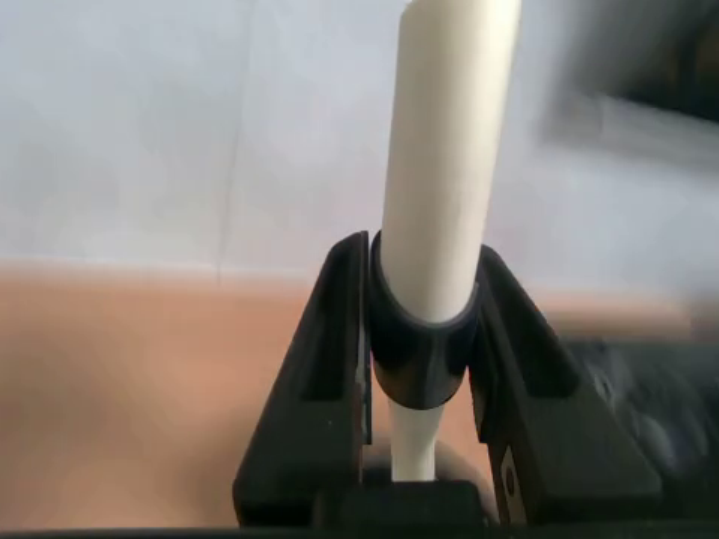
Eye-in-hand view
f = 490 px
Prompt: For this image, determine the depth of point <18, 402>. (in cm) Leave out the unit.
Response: 49.4

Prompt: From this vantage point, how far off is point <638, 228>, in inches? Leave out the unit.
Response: 31.4

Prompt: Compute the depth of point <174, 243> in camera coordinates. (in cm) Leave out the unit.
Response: 62.7

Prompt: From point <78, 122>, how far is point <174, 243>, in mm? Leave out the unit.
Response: 173

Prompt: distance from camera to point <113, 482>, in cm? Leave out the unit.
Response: 45.4

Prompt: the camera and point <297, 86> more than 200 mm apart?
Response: yes

